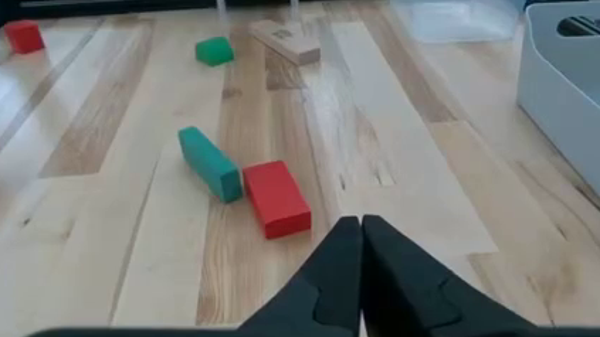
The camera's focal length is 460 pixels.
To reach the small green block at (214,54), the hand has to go left.
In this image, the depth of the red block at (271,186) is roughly 12.0 inches.
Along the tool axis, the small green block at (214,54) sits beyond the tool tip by 16.5 inches.
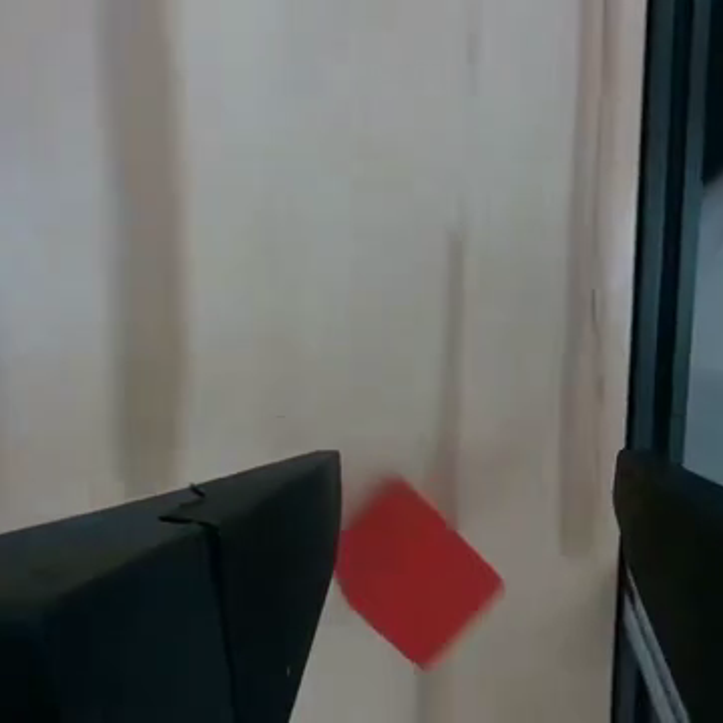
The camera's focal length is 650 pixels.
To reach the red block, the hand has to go left.
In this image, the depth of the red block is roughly 5.8 inches.
